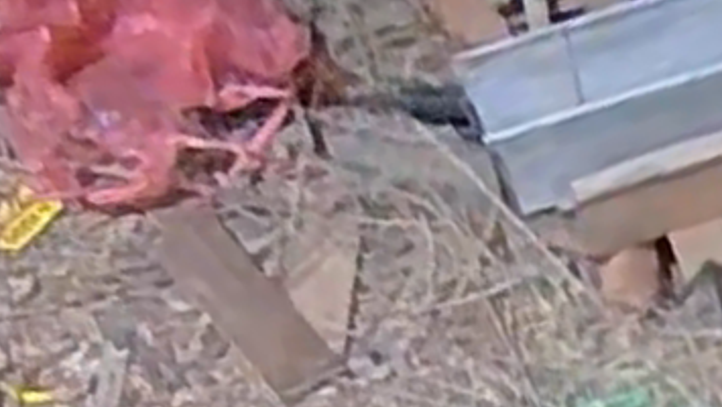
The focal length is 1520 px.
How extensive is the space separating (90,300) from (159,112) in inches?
6.83

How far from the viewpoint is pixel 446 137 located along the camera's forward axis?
1.24 m

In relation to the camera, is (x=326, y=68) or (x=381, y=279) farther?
(x=326, y=68)

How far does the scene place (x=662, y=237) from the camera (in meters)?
1.11

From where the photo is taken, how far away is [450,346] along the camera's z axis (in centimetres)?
110.5

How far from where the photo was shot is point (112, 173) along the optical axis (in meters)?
1.15

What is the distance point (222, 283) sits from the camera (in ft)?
3.67

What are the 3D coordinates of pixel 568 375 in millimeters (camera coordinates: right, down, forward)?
(147, 122, 1090)

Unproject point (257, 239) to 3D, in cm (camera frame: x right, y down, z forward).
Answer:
(-7.9, 2.7, 115.5)

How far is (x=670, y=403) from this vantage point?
1059 millimetres

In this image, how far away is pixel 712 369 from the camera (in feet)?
3.53

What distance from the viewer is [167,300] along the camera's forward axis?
3.606 ft

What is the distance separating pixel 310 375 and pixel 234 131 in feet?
0.74

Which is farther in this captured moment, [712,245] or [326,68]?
[326,68]

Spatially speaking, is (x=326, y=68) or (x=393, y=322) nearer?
(x=393, y=322)

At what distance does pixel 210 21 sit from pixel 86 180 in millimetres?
176

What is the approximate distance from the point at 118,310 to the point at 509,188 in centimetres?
30.8

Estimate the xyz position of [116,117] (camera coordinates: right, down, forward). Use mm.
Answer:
(-189, -67, 1166)

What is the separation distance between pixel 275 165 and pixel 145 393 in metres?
0.23

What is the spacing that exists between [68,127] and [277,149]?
0.17 meters

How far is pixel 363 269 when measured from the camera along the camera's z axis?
115.6cm
